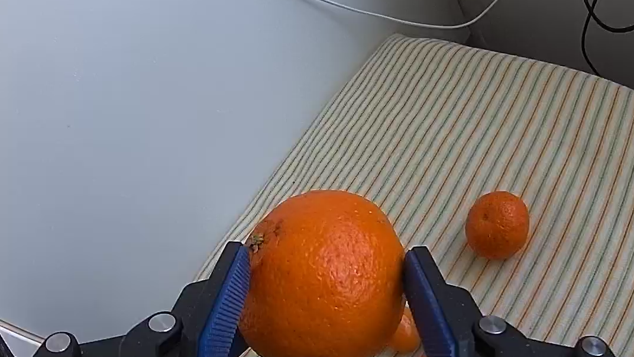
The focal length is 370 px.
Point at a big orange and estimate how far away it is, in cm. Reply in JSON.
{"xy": [324, 296], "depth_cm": 10.2}
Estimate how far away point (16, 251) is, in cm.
21.7
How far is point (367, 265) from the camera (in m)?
0.108
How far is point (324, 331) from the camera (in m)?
0.100
